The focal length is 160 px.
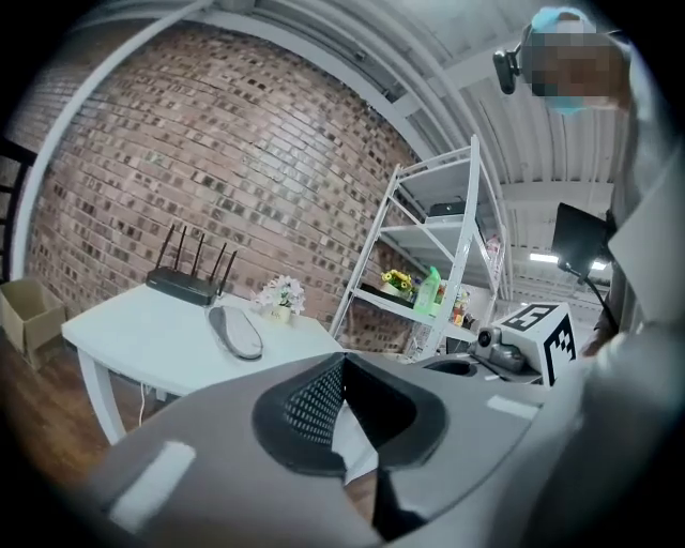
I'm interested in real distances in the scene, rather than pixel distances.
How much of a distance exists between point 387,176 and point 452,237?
0.722m

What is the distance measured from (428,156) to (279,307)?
188.0 cm

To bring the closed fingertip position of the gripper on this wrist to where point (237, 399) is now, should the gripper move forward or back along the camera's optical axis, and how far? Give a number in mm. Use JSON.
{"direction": "back", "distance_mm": 62}

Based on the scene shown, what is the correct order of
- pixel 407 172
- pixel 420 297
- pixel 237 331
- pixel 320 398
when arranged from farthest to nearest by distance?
1. pixel 407 172
2. pixel 420 297
3. pixel 237 331
4. pixel 320 398

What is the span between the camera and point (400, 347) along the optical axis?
1448 millimetres

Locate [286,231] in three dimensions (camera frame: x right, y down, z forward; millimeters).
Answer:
(-293, -205, 806)

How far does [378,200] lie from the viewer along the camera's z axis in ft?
3.545

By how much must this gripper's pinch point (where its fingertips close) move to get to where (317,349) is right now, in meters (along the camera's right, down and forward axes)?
(-0.102, 0.246, 0.461)

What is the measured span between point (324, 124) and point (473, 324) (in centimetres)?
167.2

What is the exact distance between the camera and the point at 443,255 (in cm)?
92.9

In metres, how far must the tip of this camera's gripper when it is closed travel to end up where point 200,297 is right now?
0.590

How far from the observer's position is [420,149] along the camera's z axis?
1256mm

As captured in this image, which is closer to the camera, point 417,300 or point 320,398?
point 320,398

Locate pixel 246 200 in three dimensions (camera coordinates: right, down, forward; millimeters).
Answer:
(-467, -344, 686)

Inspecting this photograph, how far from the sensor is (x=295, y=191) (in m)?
0.799

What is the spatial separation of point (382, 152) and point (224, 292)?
1.391 metres

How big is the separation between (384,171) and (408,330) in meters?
1.425

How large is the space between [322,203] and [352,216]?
21.3cm

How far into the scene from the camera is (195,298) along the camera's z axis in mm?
430

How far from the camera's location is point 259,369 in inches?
12.77

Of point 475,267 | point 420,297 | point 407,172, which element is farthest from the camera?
point 407,172

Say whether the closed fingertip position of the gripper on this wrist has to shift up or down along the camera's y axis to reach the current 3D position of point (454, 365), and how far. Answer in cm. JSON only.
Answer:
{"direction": "down", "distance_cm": 5.3}

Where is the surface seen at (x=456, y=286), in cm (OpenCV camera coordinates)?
(41.0, 5.6, 50.7)

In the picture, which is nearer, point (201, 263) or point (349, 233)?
point (201, 263)

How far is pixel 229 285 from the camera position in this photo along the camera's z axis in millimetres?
696

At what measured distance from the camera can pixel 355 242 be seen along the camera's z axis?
1.029 m

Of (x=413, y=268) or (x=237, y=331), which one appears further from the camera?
(x=413, y=268)
